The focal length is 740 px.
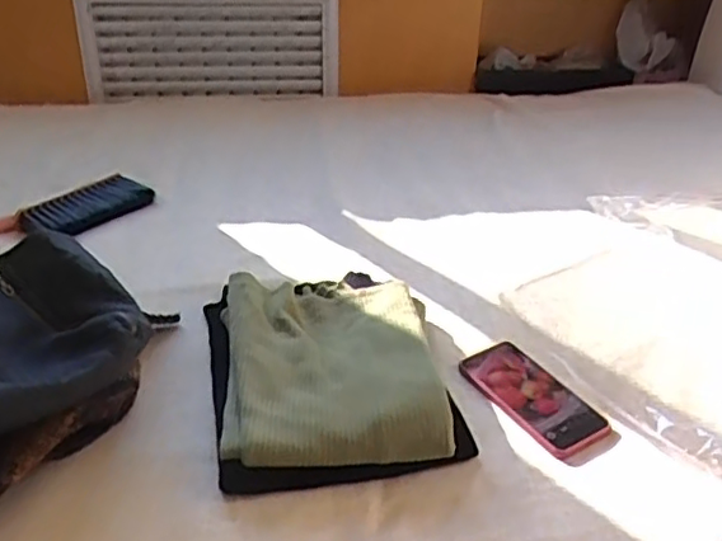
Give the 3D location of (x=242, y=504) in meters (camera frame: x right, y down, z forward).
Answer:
(-0.106, 0.209, 0.656)

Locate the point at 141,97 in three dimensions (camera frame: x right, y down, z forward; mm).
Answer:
(-472, -373, 1584)

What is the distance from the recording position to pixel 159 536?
620 millimetres

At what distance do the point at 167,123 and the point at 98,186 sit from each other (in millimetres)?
365

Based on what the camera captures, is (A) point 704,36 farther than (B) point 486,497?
Yes

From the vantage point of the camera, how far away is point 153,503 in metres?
0.643

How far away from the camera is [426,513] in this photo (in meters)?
0.665

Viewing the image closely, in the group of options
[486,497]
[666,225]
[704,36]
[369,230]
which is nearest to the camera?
[486,497]

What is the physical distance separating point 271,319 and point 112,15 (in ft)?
2.961

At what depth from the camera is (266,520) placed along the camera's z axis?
0.644 m

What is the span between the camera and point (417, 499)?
26.51 inches

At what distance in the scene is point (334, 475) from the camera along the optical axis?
67.7 cm

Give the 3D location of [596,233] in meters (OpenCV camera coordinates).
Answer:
(0.356, -0.057, 1.112)

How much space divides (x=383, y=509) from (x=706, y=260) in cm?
56.4

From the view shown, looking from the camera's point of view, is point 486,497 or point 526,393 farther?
point 526,393

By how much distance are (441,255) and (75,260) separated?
0.613 meters

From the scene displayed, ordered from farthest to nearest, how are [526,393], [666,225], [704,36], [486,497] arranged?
[704,36]
[666,225]
[526,393]
[486,497]

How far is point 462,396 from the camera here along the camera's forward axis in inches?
30.42

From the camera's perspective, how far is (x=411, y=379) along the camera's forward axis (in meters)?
0.739

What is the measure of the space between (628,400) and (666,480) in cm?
10.2

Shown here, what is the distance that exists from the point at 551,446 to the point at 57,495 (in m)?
0.461

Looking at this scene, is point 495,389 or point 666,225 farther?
point 666,225

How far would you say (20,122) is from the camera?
1.342 metres
